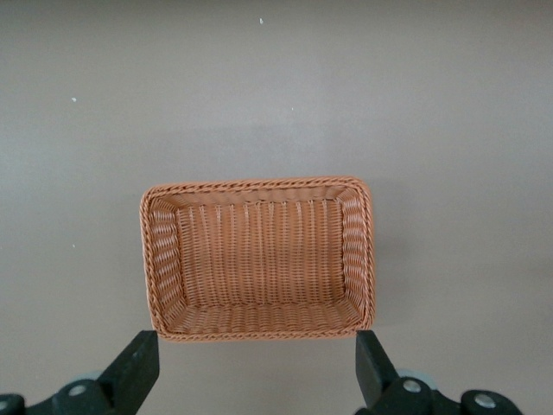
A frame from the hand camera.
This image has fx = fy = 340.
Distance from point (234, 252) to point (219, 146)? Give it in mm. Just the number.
176
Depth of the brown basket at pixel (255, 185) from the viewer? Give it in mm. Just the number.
489
